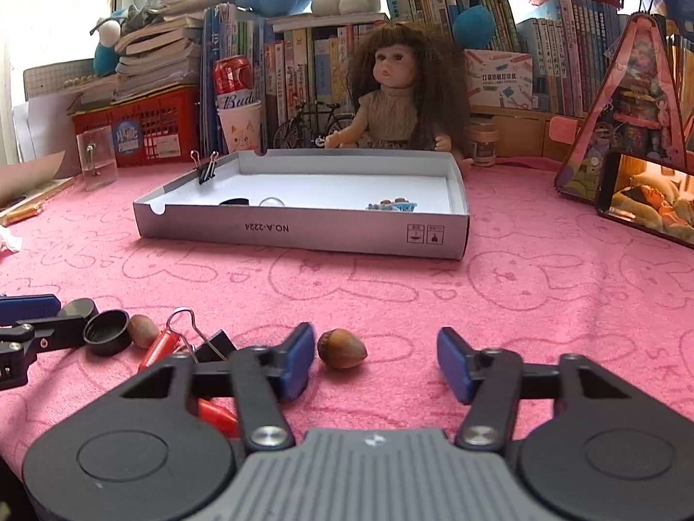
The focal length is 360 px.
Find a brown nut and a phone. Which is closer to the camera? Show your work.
Brown nut: pixel (341, 350), depth ≈ 16.5 cm
Phone: pixel (678, 206), depth ≈ 29.3 cm
Compare the depths: 16.5 < 29.3
Closer to the camera: brown nut
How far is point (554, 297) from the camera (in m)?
0.222
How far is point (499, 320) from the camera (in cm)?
20.4
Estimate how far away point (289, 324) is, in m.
0.202
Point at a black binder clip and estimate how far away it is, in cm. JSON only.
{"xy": [206, 170], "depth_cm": 40.8}
